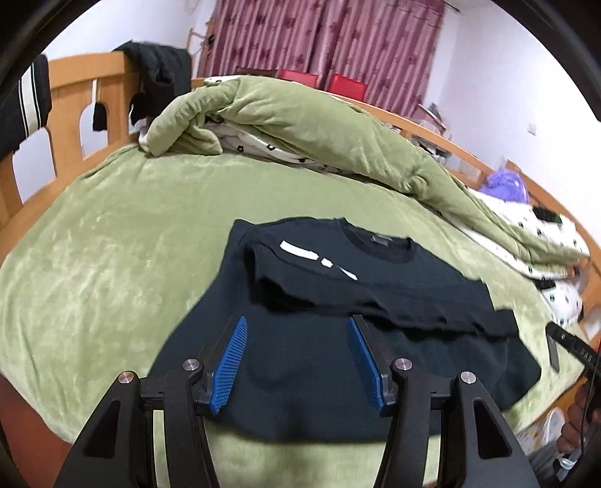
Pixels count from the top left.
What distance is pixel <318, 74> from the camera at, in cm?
approximately 166.1 centimeters
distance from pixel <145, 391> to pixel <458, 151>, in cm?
approximately 148.4 centimeters
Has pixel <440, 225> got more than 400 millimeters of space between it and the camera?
yes
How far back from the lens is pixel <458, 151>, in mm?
approximately 962 millimeters
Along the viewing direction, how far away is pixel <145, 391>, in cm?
approximately 6.1 centimeters
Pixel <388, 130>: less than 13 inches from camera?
no
